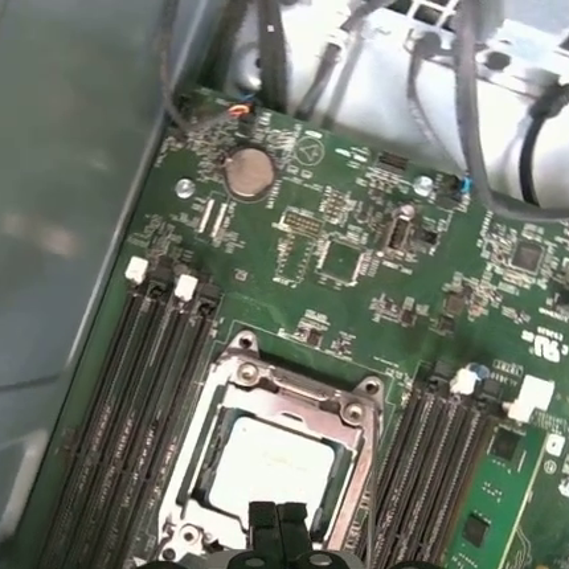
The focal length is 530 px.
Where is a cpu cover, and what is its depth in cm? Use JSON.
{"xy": [225, 398], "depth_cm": 21.2}
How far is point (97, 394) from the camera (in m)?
0.216
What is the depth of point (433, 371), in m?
0.205
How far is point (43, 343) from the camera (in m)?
0.181
